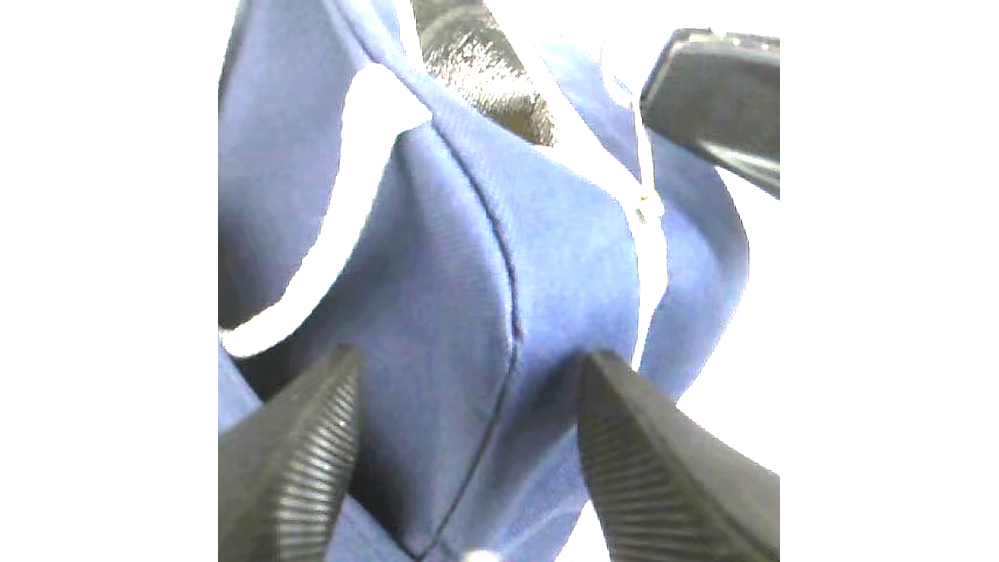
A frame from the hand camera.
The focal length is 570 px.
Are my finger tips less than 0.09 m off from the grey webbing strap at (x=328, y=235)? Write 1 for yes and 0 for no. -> 1
